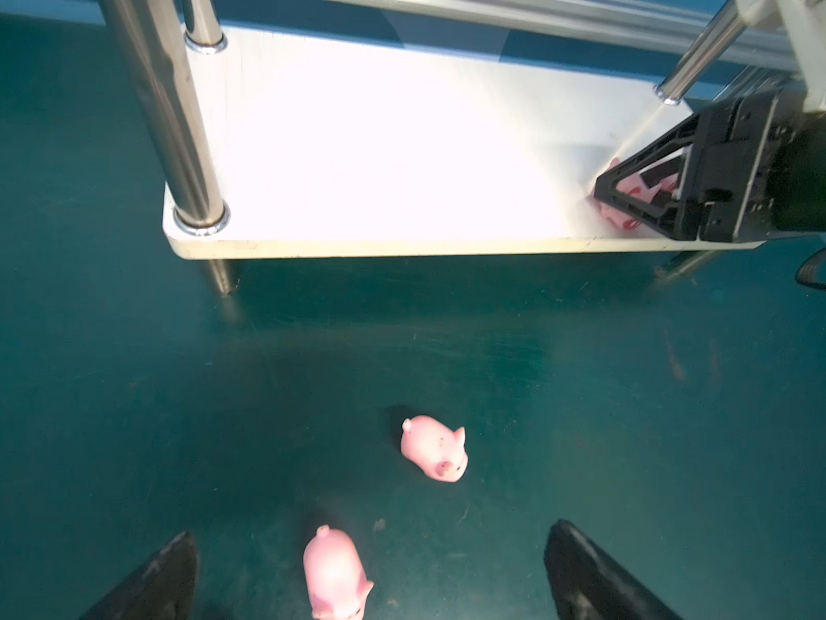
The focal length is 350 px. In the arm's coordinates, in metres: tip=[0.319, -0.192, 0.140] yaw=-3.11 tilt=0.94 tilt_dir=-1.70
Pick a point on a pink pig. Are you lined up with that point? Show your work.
Pink pig: pixel (340, 586)
Spot straight below the gripper: (325, 533)
Error right in the picture ≈ 0.008 m
Error up in the picture ≈ -0.022 m
Picture right, in the arm's axes = (cos(yaw), sin(yaw)) = (cos(-3.11), sin(-3.11)) = (-1.000, -0.032)
Picture up, in the arm's axes = (-sin(yaw), cos(yaw)) = (0.032, -1.000)
Move = error right × picture right + error up × picture up = 0.008 × (-1.000, -0.032) + (-0.022) × (0.032, -1.000) = (-0.009, 0.022) m
New position = tip + move = (0.319, -0.192) + (-0.009, 0.022) = (0.310, -0.170) m
Distance to move = √((-0.009)² + 0.022²) = 0.024 m
Lined up (within 0.02 m)? 0.024 ≥ 0.02, so no
